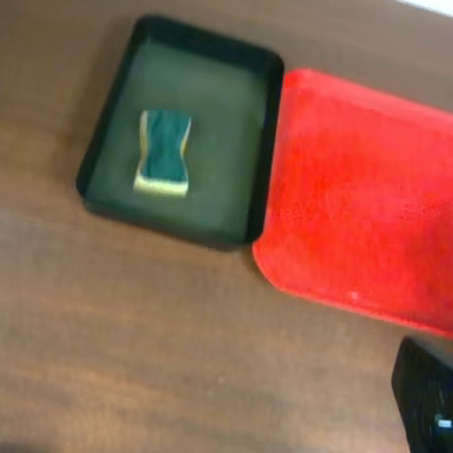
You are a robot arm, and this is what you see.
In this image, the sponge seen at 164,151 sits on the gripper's left.
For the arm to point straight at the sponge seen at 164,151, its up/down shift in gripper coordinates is 8.3 centimeters down.
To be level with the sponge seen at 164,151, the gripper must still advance 37.0 centimeters.
